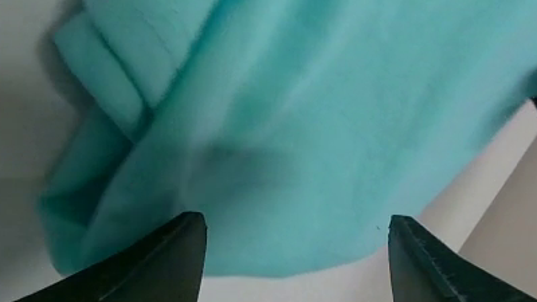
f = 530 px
my fingertips and the teal cloth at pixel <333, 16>: how far apart (millimeters)? Roughly is fine.
59 mm.
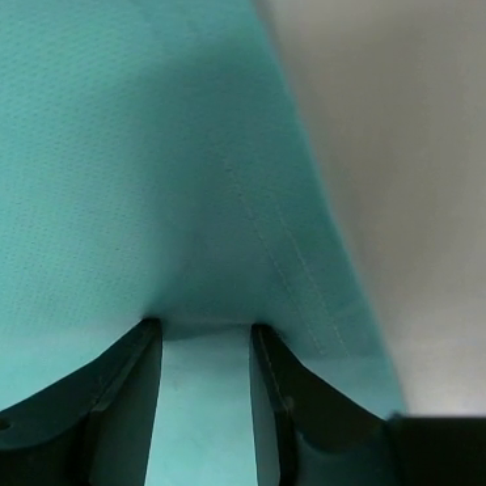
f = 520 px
my fingertips and the teal cloth at pixel <58, 153>: how far apart (millimeters)? Roughly is fine.
66 mm.
